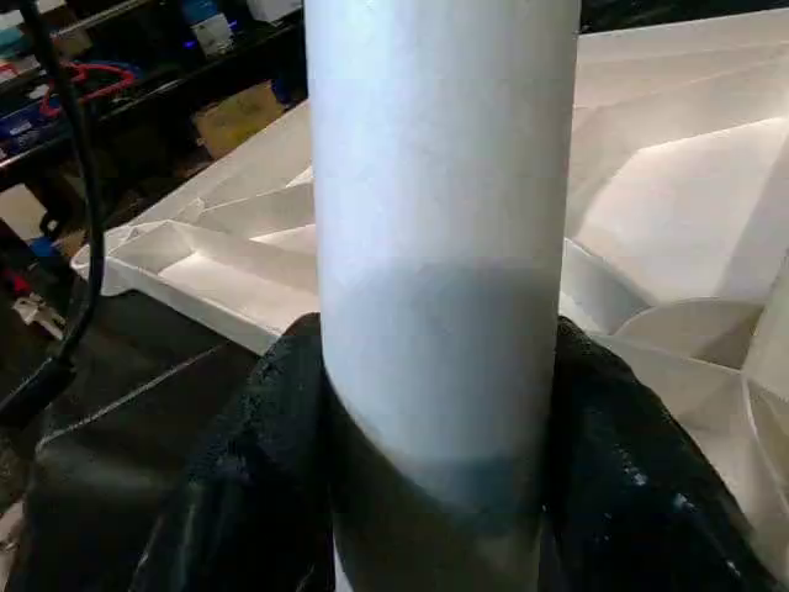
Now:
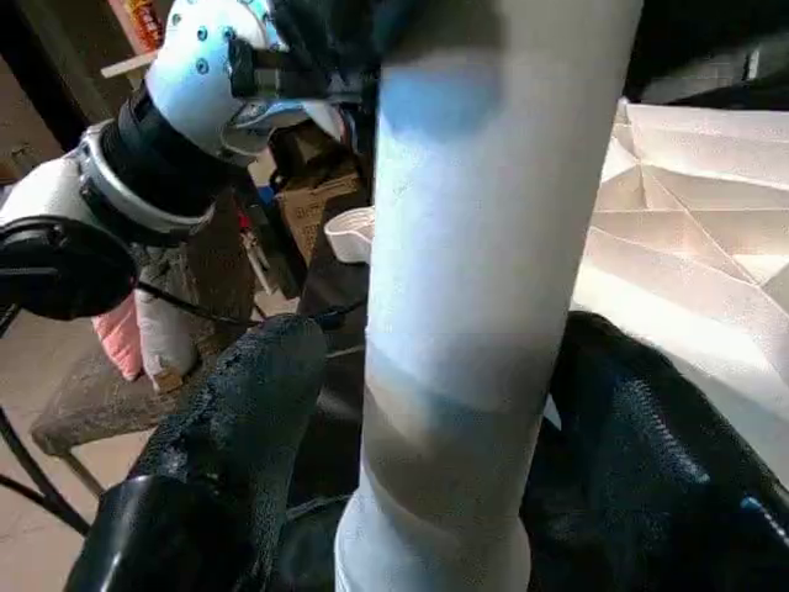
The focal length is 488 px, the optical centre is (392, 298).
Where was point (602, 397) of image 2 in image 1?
on the gripper
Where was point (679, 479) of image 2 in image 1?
on the gripper
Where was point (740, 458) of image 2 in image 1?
on the gripper
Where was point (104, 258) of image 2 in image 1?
out of view
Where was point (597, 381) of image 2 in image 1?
on the gripper
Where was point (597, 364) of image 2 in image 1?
on the gripper
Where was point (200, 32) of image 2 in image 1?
out of view
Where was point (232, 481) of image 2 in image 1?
on the gripper
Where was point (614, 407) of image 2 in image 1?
on the gripper
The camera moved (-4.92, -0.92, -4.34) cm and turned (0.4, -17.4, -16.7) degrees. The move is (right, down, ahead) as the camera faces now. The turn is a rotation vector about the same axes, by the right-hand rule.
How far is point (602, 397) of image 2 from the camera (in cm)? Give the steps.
Same point in image 1: it moves with the camera, so can't triangulate
Depth ≈ 7.6 cm
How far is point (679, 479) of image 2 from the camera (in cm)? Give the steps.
Same point in image 1: it moves with the camera, so can't triangulate
Depth ≈ 6.0 cm
